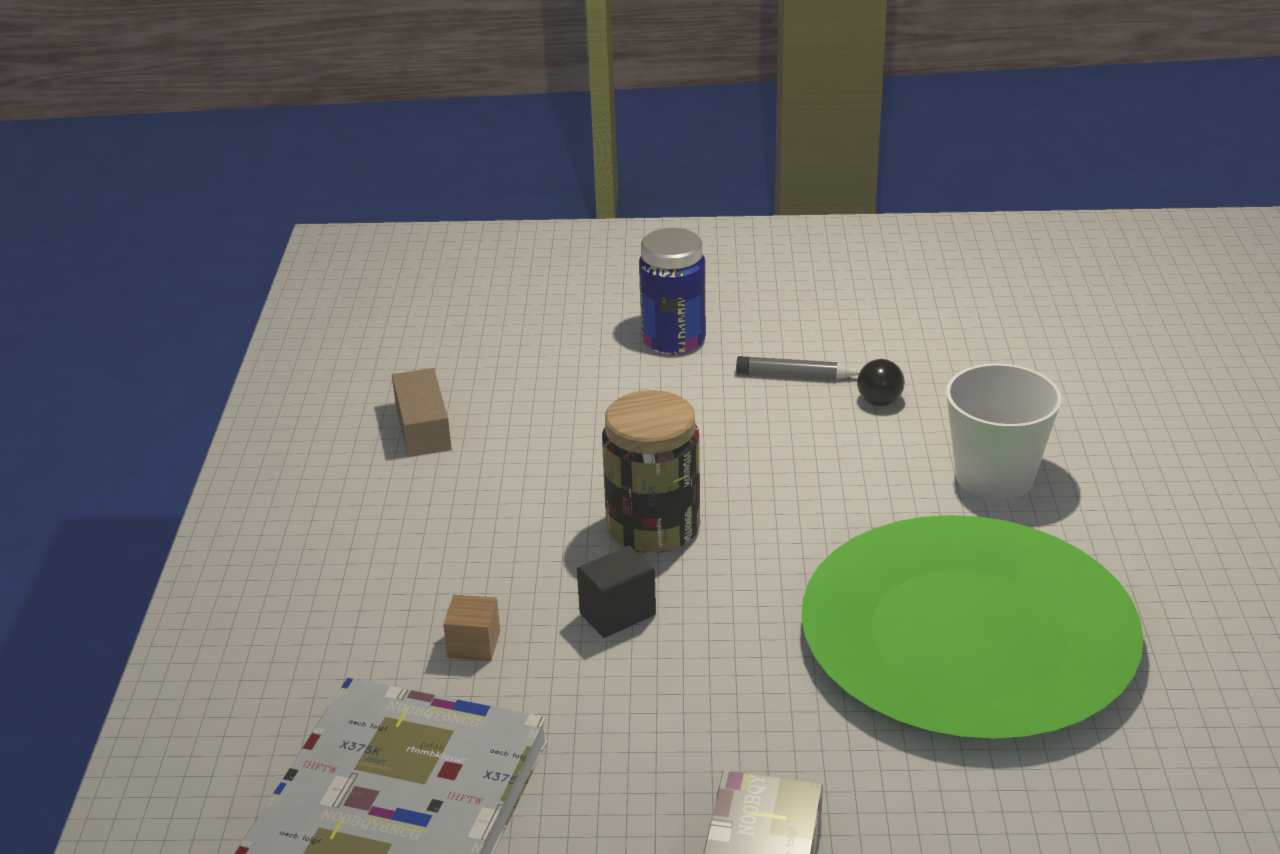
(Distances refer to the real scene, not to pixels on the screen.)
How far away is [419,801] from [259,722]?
6.43 inches

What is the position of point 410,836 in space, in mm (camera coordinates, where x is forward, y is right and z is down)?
(1099, -147, 262)

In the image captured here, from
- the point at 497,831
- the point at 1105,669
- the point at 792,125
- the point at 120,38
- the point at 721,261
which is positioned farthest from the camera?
the point at 120,38

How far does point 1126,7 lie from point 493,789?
292.3 cm

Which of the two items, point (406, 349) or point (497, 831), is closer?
point (497, 831)

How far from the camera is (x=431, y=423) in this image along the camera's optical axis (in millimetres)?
1470

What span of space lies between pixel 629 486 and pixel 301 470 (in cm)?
31.7

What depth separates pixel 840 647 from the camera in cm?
125.0

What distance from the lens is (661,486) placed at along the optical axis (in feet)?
4.337

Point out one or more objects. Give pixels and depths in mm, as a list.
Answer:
- plate (972,626): 1278 mm
- marker (793,368): 1558 mm

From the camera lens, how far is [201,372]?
2760mm

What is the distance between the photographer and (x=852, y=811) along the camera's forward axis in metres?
1.137

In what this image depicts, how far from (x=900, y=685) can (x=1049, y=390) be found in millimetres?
315

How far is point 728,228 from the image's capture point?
5.933 ft

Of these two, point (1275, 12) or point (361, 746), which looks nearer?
point (361, 746)

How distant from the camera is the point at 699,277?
1568 millimetres

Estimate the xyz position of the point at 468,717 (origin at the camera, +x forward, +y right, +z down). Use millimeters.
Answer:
(1187, -118, 200)

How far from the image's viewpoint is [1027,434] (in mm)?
1360
